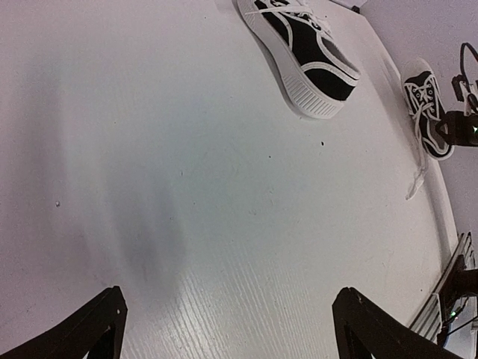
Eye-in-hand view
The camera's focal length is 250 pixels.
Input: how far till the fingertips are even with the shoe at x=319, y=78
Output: Approximately 0.222 m.
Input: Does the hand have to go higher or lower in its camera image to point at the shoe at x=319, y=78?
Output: Up.
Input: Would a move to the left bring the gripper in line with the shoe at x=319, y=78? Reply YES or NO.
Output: NO.
